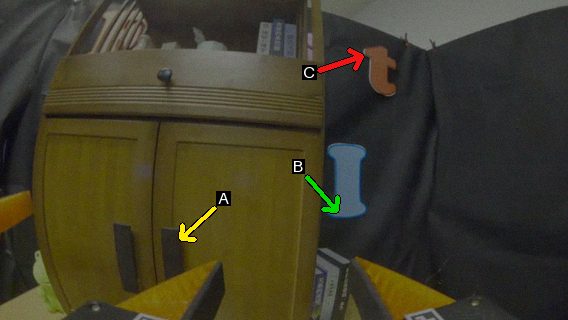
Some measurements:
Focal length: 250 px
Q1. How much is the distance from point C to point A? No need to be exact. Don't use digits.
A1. one hundred twenty-one centimetres

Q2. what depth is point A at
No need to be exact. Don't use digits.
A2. thirty-six centimetres

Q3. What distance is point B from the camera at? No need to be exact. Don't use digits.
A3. ninety-eight centimetres

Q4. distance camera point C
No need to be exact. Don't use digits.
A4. one hundred eleven centimetres

